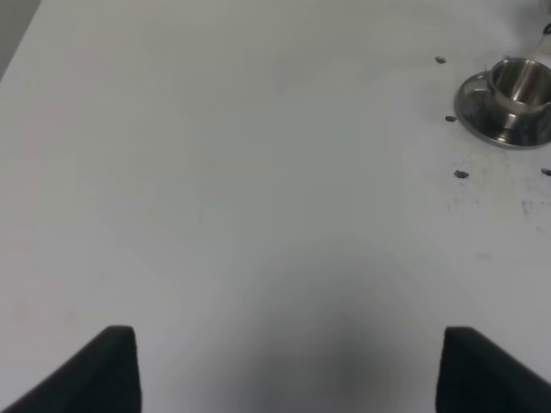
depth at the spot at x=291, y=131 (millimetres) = 486
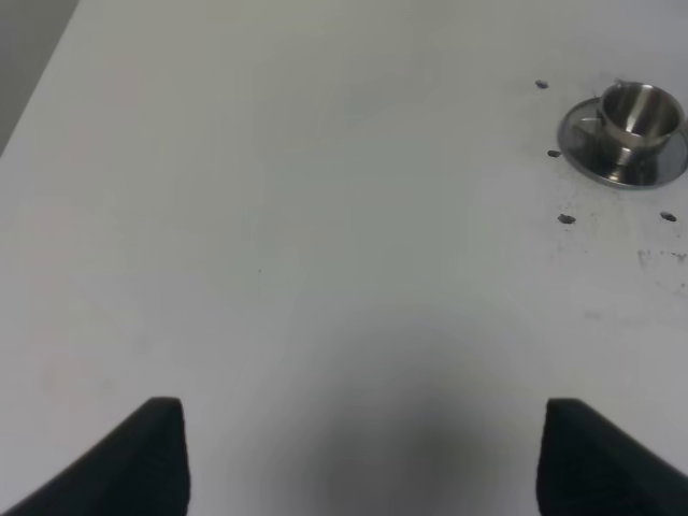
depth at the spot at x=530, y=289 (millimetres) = 429
